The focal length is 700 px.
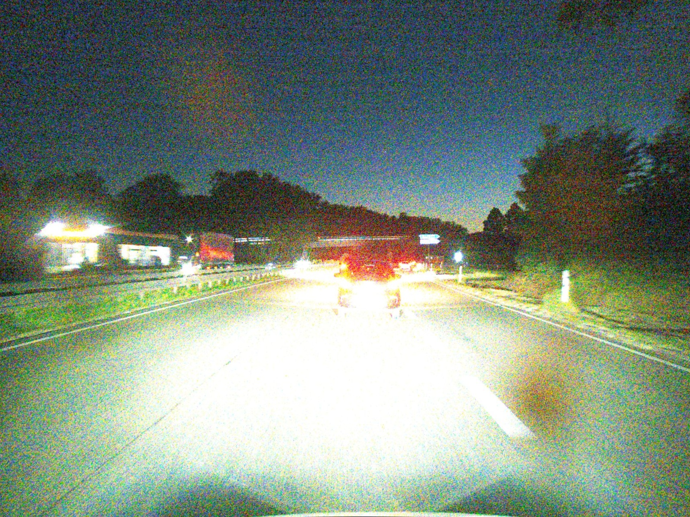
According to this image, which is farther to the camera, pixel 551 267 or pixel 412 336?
pixel 551 267

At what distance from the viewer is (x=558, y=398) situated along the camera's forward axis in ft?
25.4

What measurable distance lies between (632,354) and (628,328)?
11.4ft

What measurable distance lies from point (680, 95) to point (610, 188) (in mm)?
10917

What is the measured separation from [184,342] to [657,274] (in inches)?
591

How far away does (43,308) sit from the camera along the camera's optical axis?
14.7m

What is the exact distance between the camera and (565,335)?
1427 cm

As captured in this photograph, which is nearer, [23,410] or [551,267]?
[23,410]

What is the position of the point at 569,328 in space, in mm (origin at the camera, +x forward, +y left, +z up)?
(15827, -5127, -1516)

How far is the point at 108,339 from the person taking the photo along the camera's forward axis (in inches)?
506

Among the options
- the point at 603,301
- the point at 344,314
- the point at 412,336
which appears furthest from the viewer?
the point at 603,301

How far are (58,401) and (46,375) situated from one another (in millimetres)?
1816

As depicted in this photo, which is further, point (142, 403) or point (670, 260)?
point (670, 260)

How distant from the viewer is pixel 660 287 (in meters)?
19.7

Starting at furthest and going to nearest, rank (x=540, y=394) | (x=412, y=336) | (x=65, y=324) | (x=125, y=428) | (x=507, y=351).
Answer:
(x=65, y=324) → (x=412, y=336) → (x=507, y=351) → (x=540, y=394) → (x=125, y=428)

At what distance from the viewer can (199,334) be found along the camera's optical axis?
13845 millimetres

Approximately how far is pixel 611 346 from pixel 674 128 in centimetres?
682

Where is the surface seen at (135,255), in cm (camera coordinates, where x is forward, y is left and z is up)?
(3603, 1077, 16)

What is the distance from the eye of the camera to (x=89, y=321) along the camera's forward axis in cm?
1600

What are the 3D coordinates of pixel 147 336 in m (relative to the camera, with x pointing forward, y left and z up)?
(13.40, 3.78, -1.42)

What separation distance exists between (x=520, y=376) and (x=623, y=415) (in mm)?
2445

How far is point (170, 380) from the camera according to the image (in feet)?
28.9

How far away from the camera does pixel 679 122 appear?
1641cm
